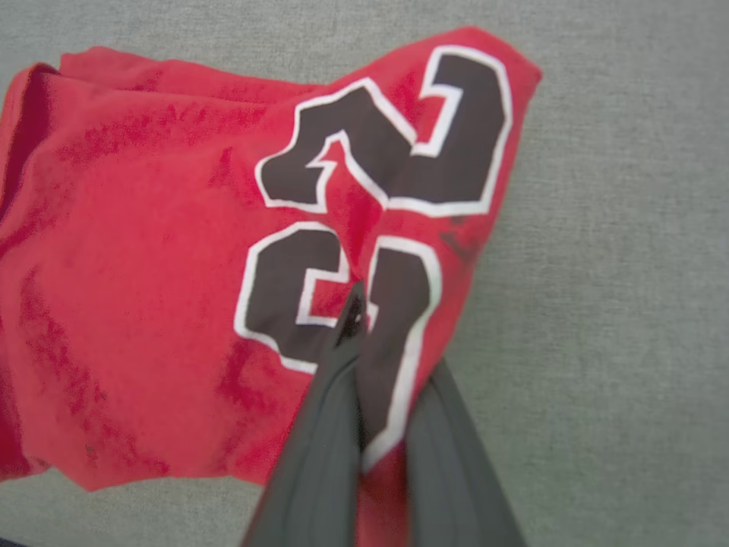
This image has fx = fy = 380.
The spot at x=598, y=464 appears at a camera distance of 13cm.
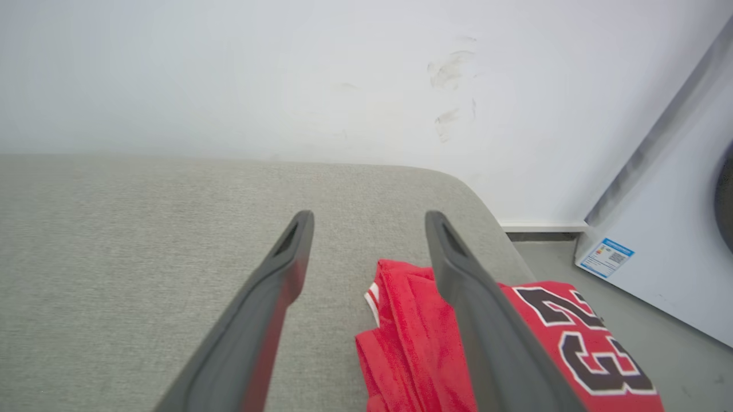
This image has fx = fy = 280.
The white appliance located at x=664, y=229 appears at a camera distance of 66cm.
